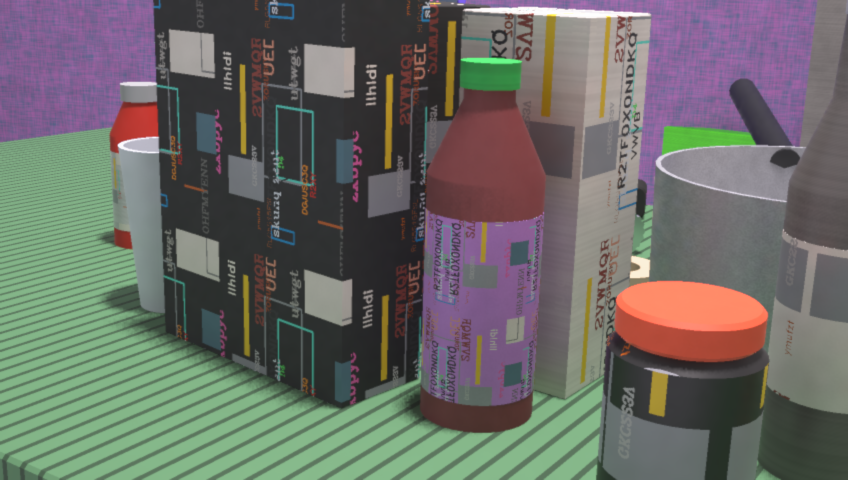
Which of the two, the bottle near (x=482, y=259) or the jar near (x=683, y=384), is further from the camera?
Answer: the bottle
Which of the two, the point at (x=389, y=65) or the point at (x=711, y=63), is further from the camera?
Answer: the point at (x=711, y=63)
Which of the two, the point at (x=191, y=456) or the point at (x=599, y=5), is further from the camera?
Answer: the point at (x=599, y=5)
